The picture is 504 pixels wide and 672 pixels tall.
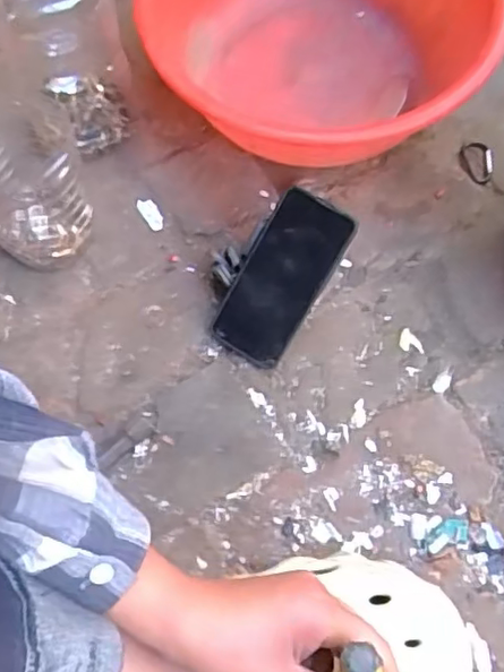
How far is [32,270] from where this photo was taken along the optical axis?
67.5 centimetres

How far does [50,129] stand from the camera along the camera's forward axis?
2.032 ft

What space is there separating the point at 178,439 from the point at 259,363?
0.335 feet

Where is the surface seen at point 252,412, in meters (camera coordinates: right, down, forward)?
(0.000, 0.070, 0.617)

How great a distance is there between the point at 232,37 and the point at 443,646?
2.149ft

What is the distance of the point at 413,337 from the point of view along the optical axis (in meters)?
0.643

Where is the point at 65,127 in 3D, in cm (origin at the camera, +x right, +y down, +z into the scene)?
(-17.1, -19.1, 61.1)

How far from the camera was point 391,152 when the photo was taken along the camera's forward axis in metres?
0.725

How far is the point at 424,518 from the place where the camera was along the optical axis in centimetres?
57.1

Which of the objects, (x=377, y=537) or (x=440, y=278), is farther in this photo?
(x=440, y=278)

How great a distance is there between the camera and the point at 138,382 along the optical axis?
0.636 m

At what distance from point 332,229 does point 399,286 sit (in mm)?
121

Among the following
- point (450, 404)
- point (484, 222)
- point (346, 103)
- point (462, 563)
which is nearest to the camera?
point (462, 563)

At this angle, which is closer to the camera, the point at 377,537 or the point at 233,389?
the point at 377,537

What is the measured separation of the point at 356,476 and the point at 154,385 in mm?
203

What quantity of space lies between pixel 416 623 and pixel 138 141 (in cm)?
55.9

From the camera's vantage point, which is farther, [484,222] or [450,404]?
[484,222]

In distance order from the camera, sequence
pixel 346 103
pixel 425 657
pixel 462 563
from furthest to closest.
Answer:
pixel 346 103 → pixel 462 563 → pixel 425 657

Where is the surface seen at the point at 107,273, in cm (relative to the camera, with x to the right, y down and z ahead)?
(-14.7, -6.4, 68.0)

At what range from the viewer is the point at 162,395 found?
24.81 inches

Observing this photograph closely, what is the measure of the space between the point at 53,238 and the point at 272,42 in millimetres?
346

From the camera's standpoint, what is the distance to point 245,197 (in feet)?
2.315

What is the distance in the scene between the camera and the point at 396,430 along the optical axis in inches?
23.76
